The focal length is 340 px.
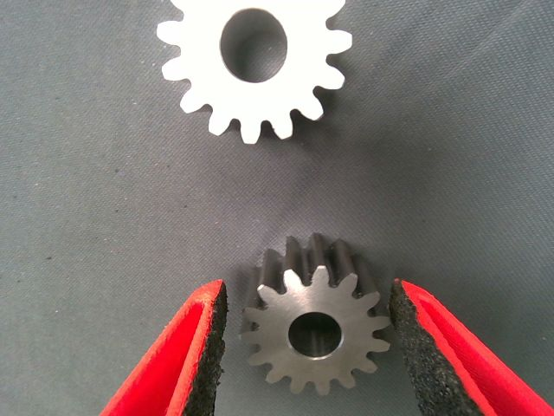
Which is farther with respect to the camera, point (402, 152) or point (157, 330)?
point (157, 330)

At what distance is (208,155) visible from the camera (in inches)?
4.11

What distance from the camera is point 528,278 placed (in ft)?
0.37

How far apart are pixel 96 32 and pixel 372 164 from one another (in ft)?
0.30

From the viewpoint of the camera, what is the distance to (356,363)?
0.310 feet

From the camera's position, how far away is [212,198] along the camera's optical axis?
0.11m

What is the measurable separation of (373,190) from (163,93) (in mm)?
71

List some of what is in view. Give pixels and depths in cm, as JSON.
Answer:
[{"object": "grey gear", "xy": [316, 333], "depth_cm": 10.1}]

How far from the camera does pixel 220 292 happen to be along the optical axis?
9.1cm

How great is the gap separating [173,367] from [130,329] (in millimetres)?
65

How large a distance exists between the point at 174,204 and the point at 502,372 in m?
0.10

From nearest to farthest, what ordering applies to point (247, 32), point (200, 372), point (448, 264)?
point (200, 372)
point (247, 32)
point (448, 264)

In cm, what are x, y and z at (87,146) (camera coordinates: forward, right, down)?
(10.5, -6.1, -2.1)

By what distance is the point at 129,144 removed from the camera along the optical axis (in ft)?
0.34

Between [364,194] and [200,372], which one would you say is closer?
[200,372]

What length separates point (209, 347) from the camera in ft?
0.24

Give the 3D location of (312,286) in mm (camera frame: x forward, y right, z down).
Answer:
(88, 9, 19)

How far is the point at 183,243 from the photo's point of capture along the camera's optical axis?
0.371 ft
